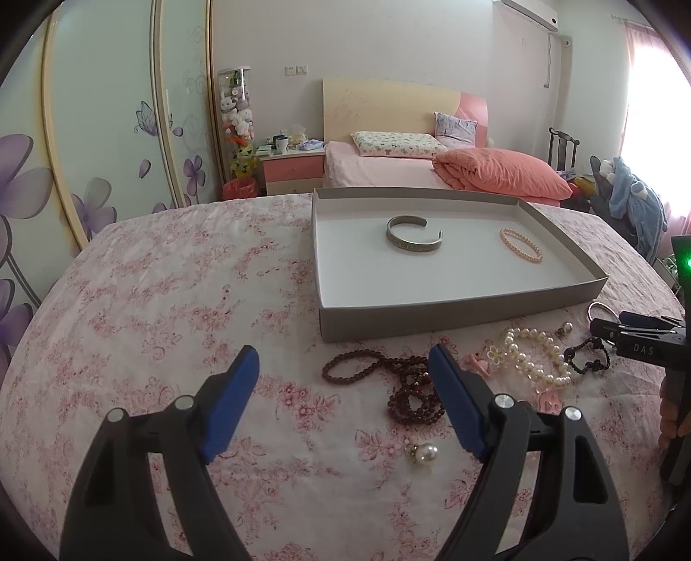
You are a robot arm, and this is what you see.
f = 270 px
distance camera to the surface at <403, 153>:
1.61 m
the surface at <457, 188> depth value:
1.21 m
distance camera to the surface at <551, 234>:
0.28 m
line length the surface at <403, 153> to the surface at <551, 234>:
1.55 m
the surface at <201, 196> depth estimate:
1.56 m
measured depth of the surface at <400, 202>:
0.33 m
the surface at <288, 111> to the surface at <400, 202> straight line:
1.95 m
